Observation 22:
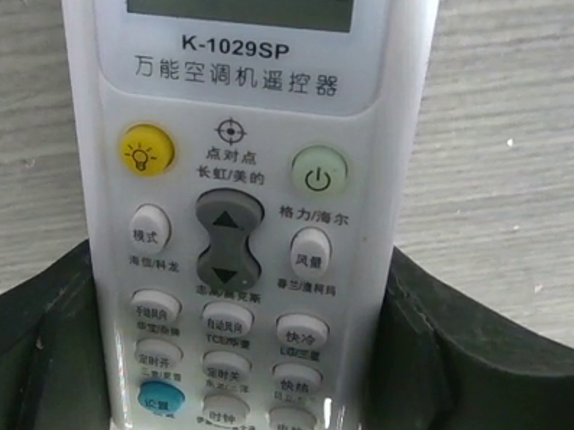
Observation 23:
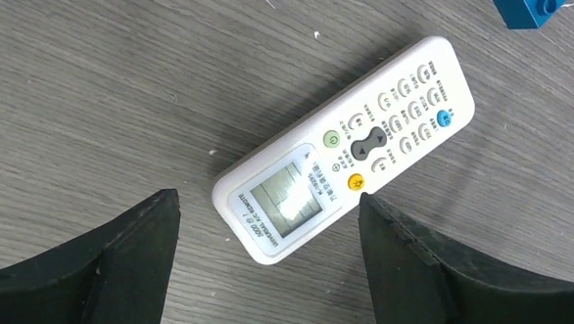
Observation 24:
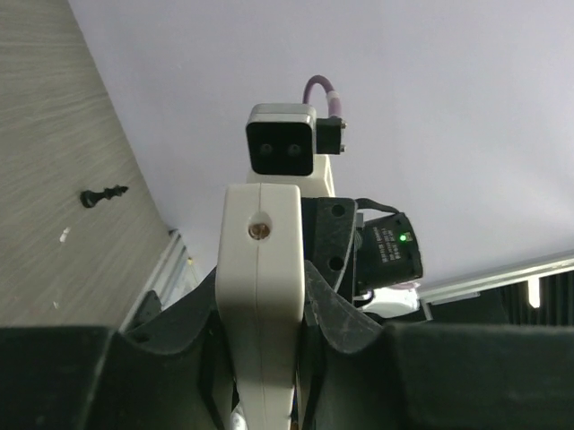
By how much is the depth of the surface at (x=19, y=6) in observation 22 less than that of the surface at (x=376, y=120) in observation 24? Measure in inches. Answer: 24.5 inches
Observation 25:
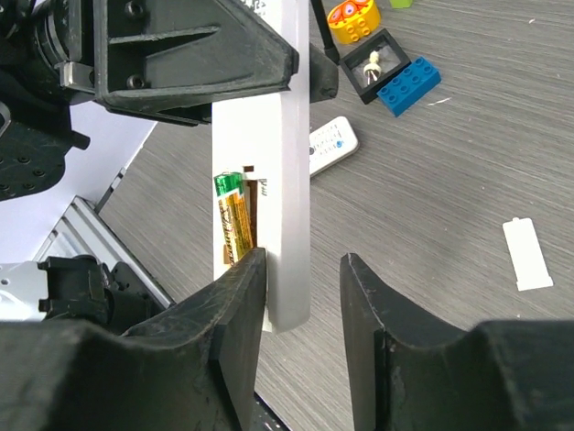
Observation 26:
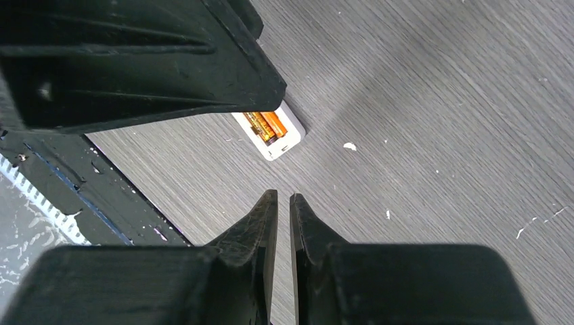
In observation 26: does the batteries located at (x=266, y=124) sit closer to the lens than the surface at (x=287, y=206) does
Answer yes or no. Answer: Yes
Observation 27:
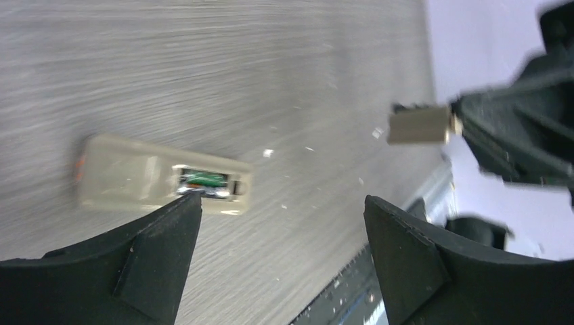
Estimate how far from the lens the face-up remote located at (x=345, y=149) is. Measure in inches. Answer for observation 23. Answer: 7.5 inches
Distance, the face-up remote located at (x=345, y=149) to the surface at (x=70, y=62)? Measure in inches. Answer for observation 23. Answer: 4.8 inches
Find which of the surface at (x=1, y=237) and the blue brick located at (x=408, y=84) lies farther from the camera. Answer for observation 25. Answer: The surface at (x=1, y=237)
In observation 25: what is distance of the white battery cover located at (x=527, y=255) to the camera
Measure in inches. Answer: 13.1 inches
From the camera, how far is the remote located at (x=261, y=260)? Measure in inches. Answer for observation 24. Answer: 3.4 inches
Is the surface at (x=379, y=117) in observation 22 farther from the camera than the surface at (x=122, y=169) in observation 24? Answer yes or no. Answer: No
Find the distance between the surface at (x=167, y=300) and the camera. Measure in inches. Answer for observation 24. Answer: 26.9 inches
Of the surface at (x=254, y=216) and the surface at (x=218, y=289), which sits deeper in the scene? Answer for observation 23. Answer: The surface at (x=218, y=289)
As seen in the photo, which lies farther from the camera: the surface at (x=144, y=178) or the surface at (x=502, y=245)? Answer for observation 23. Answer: The surface at (x=502, y=245)
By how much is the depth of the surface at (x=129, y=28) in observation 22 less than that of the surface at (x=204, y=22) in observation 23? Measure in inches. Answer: 4.1 inches
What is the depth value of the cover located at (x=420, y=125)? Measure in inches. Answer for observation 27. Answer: 7.2 inches
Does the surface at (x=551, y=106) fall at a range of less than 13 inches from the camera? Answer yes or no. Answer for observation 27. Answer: Yes
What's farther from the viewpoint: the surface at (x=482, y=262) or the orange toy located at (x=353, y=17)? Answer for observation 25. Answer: The orange toy located at (x=353, y=17)
